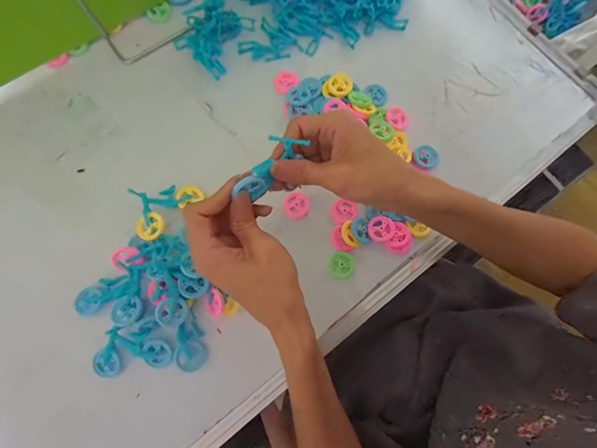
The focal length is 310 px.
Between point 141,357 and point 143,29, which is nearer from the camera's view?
point 141,357

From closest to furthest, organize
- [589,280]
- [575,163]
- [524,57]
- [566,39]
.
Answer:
[589,280]
[524,57]
[566,39]
[575,163]

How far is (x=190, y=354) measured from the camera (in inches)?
12.30

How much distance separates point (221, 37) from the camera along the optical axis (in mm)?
393

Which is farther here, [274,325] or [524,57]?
[524,57]

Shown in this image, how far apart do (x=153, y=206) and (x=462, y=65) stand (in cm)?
42.2

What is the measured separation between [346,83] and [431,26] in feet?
0.52

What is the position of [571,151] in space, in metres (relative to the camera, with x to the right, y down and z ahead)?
(0.793, -0.209, 0.903)

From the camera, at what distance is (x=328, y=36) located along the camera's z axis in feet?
1.34

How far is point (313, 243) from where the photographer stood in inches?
13.90

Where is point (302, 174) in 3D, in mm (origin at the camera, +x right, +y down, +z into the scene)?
(3, -40, 248)

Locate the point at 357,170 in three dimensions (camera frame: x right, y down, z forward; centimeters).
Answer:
(4.5, -4.1, 23.7)

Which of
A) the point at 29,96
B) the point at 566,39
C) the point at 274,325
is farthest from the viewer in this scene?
the point at 566,39

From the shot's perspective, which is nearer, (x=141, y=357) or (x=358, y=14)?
(x=141, y=357)

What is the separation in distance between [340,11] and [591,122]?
1.119 feet

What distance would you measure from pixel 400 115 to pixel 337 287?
0.730 ft

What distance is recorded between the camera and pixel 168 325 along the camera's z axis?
0.990 ft

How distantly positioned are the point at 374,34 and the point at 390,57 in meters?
0.04

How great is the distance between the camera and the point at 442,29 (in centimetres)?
41.8

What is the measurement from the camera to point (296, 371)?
0.816ft

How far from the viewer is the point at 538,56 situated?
1.356 ft

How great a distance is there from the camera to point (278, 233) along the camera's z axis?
0.35 meters

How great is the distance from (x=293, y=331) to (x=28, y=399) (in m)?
0.44
